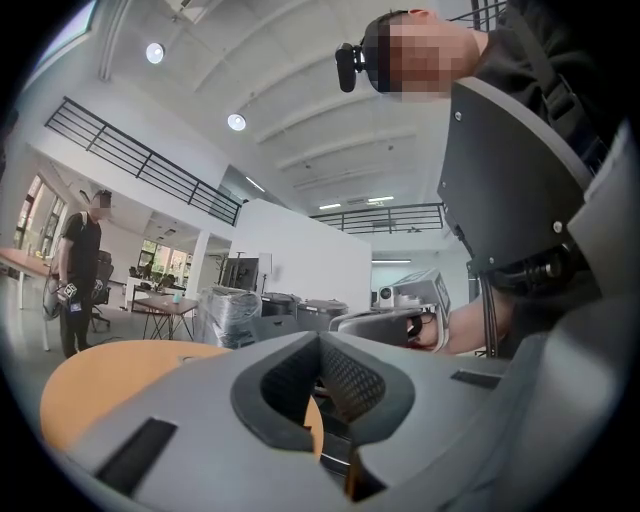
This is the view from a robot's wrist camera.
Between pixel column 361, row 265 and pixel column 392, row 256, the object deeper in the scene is pixel column 392, row 256.
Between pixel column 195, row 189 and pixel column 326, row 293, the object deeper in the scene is pixel column 195, row 189.
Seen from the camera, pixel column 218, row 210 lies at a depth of 5.4 m.
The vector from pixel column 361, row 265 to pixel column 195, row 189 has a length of 6.1 m.
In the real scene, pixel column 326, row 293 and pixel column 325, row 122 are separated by 6.5 m, point to point.
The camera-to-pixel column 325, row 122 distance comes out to 5.1 m.
